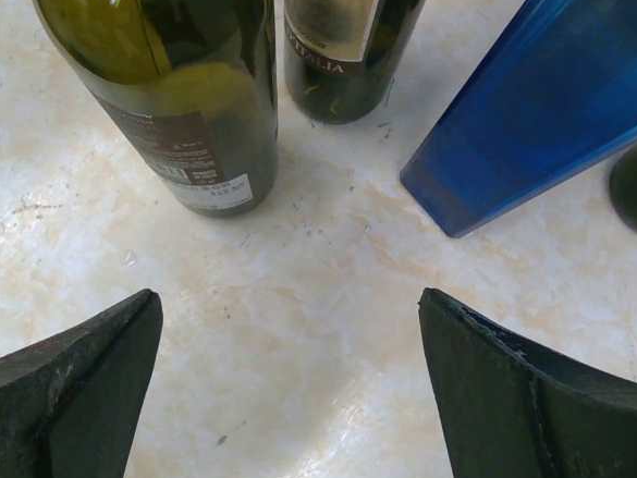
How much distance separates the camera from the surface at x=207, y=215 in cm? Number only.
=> 29.7
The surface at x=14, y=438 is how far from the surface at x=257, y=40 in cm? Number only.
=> 13.0
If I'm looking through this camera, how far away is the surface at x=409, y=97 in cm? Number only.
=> 34.2
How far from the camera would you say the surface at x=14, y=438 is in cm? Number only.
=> 7.0
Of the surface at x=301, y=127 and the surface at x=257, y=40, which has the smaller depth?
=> surface at x=257, y=40
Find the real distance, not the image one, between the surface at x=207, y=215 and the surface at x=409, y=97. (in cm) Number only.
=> 16.8
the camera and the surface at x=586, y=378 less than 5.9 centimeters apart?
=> No.
